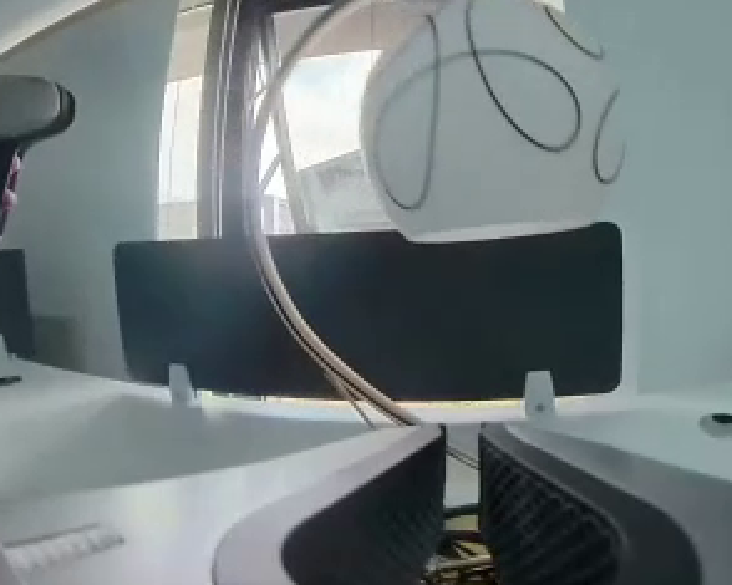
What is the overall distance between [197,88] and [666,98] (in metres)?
1.028

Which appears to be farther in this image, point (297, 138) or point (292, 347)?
point (297, 138)

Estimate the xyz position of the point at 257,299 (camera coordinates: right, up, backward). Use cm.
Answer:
(-15.4, -1.2, -55.2)

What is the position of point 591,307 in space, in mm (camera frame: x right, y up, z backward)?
(282, -26, -421)

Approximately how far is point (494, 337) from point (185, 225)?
2.557 feet

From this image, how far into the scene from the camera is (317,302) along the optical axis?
52.5cm

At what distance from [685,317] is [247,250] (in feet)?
2.225

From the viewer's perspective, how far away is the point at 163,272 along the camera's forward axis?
596 mm

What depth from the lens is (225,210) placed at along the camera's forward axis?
88.0cm

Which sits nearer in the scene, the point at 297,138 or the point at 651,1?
the point at 651,1

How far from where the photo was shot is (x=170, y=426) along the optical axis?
53.5cm

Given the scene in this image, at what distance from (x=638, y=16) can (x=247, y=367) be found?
83.4cm

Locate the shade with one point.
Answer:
(494, 123)

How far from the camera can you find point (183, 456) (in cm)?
45.9

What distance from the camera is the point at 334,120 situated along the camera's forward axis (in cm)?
87.0

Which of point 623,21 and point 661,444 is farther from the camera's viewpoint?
point 623,21

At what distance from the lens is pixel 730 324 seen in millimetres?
436

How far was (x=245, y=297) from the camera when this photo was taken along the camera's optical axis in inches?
21.94
